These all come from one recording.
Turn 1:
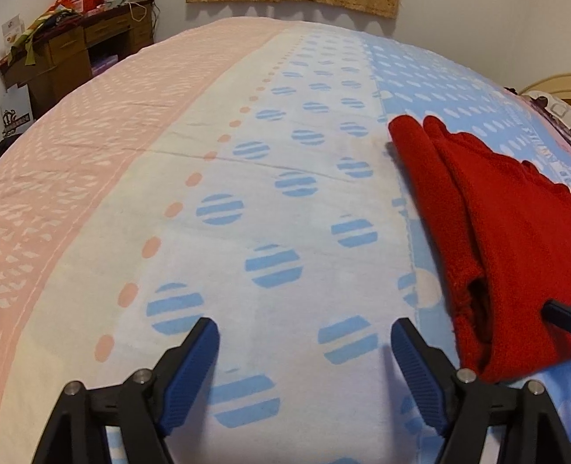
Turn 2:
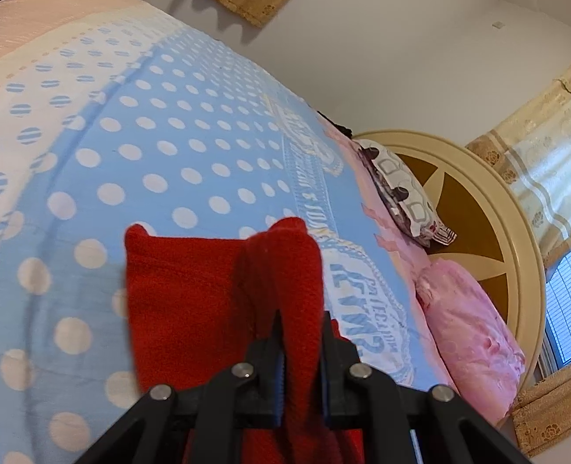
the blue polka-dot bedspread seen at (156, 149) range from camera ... 30.6 cm
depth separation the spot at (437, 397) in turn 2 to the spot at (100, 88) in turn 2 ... 22.1 cm
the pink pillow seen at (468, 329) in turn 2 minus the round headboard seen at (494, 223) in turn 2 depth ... -36.3 cm
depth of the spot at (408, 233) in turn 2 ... 96.0 cm
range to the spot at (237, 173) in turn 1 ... 19.2 cm
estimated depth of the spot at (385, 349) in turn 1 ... 11.5 cm
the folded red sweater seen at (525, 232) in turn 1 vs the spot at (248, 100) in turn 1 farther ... the spot at (248, 100) in turn 1
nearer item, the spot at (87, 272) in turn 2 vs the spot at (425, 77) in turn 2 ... the spot at (87, 272) in turn 2
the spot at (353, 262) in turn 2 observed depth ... 51.5 cm
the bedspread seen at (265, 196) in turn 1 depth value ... 17.8 cm
